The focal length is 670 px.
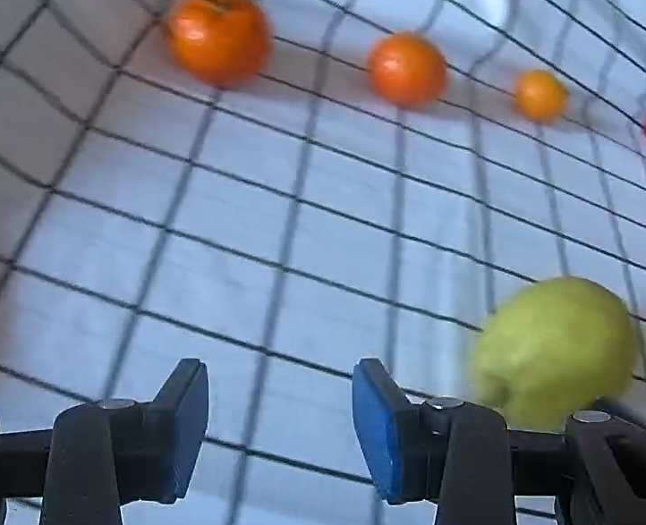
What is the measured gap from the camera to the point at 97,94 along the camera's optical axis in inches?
10.70

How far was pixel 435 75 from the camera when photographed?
33.3cm

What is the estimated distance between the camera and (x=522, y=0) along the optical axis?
1.249ft

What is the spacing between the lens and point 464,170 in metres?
0.337

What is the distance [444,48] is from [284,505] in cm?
28.2

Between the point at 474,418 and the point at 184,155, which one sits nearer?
the point at 474,418

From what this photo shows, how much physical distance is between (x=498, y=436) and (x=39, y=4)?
254 mm

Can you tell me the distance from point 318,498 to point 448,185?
17.5cm

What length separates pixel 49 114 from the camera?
25.1cm

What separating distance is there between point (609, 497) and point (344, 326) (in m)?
0.180

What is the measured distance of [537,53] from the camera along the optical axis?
39.5cm

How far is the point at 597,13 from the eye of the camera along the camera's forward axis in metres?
0.408

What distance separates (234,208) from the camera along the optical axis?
10.49 inches

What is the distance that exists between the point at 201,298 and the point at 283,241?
45 millimetres

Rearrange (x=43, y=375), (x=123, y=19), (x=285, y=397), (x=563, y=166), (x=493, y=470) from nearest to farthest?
(x=493, y=470), (x=43, y=375), (x=285, y=397), (x=123, y=19), (x=563, y=166)

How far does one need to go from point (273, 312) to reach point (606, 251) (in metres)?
0.200

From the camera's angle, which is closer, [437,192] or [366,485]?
[366,485]

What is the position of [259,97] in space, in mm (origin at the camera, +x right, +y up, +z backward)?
(-30, 79, -313)

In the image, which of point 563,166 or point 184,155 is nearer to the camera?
point 184,155

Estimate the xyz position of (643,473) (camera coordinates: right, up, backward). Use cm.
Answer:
(4.5, -3.0, -8.2)

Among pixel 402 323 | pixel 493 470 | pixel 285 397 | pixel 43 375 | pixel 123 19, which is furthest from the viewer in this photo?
pixel 123 19

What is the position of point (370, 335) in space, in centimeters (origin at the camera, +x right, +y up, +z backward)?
(1.8, -2.8, -25.3)

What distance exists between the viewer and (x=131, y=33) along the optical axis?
29.3 centimetres
